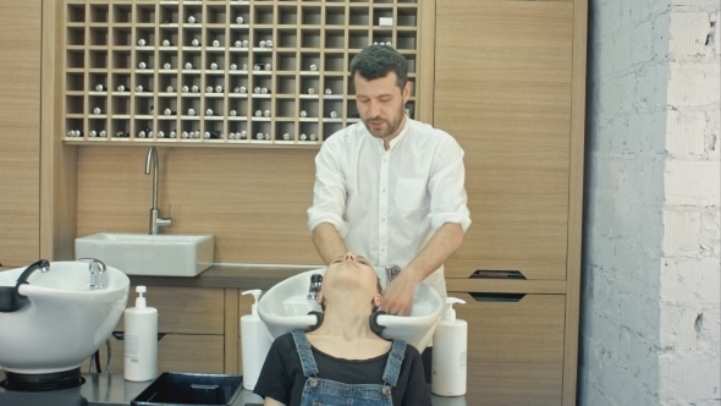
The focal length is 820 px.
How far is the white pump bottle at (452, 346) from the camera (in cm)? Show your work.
Endpoints: (450, 297), (448, 396)
Real size ≈ 25.1 cm
Size in the image = √((450 - 448)² + (396 - 297)²) = 99 px
Distance = focal length × real size / size in the image = 820 × 25.1 / 99 = 207.9 cm
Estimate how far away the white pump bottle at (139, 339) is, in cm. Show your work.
Endpoints: (140, 285), (140, 381)
Real size ≈ 25.1 cm
Size in the image = 381 - 285 = 96 px
Distance = focal length × real size / size in the image = 820 × 25.1 / 96 = 214.4 cm
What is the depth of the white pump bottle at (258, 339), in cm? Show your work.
Endpoints: (247, 290), (252, 390)
Real size ≈ 25.6 cm
Size in the image = √((252 - 247)² + (390 - 290)²) = 100 px
Distance = focal length × real size / size in the image = 820 × 25.6 / 100 = 209.9 cm
